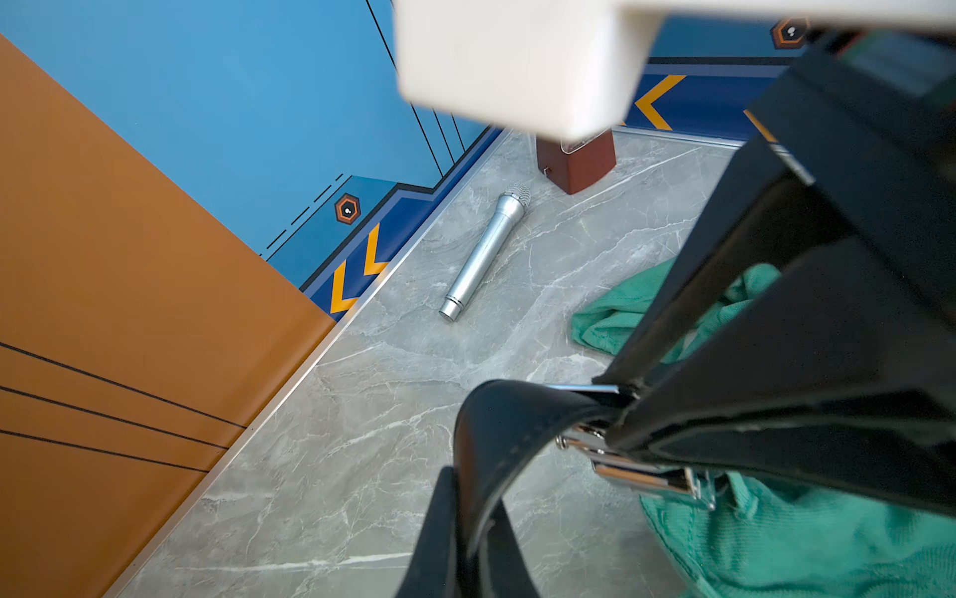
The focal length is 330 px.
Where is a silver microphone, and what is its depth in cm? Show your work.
Location: (513, 200)
Opposite edges: (449, 321), (522, 185)
Size in the image = sqrt((522 - 449)^2 + (321 - 185)^2) = 154 px
Actual size: about 23.5 cm
Depth = focal length * actual size / size in the image = 330 * 23.5 / 154 = 50.4 cm
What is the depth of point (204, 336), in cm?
43.9
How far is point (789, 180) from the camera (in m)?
0.07
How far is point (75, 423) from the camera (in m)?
0.37
